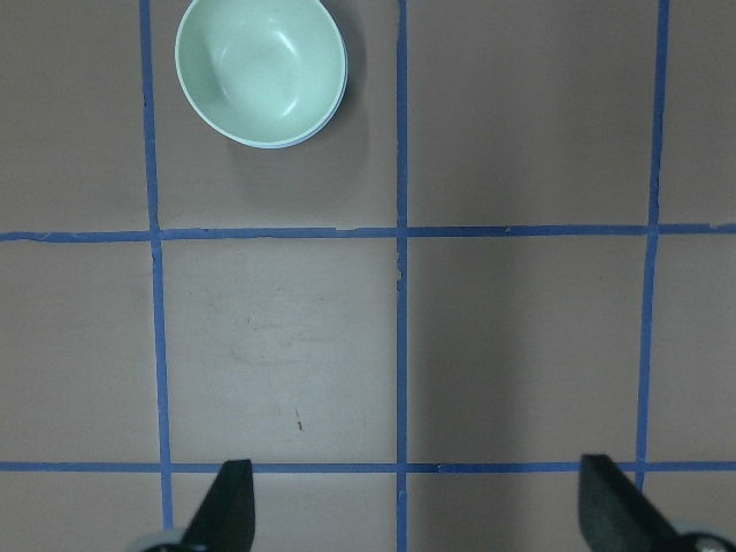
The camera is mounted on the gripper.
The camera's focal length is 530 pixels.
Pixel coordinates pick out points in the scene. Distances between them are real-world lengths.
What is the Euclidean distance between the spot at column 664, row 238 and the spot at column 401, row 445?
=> 13.0 in
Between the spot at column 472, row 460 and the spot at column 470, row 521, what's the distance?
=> 2.6 in
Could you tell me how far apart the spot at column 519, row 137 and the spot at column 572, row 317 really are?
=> 7.2 in
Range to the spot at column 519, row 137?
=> 20.0 in
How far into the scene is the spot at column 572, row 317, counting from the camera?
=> 20.7 in
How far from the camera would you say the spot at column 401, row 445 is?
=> 21.4 in
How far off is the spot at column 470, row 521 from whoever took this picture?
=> 21.7 in
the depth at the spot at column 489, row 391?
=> 21.1 in
